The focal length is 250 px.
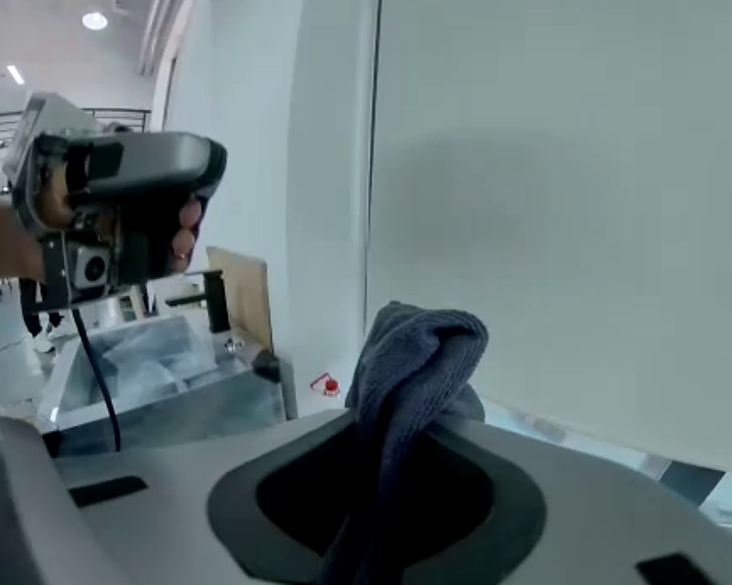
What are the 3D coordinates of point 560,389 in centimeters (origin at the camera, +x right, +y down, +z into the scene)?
(35.1, 18.1, 37.3)

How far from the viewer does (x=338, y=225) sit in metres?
0.61

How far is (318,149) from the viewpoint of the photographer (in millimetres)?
522

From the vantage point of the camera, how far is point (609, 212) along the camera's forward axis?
0.28 m

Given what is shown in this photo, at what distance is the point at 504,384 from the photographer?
44.9 centimetres

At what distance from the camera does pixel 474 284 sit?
47.0 cm

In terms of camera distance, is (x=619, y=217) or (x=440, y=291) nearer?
(x=619, y=217)

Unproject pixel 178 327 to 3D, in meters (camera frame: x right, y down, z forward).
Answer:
(-0.609, 0.113, 0.731)

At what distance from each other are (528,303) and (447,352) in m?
0.40

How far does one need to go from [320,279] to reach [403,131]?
0.40 metres

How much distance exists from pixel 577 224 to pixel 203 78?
5.287ft

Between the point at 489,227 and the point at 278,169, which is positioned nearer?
the point at 489,227

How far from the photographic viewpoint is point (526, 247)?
15.32 inches

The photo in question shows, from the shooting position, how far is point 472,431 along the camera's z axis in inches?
3.06

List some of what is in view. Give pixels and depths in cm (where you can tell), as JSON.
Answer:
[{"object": "grey-blue cloth", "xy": [416, 359], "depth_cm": 9.2}, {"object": "clear box", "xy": [156, 362]}]

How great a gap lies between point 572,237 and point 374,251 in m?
0.44

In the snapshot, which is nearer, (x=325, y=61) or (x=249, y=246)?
(x=325, y=61)

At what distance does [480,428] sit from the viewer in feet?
0.26
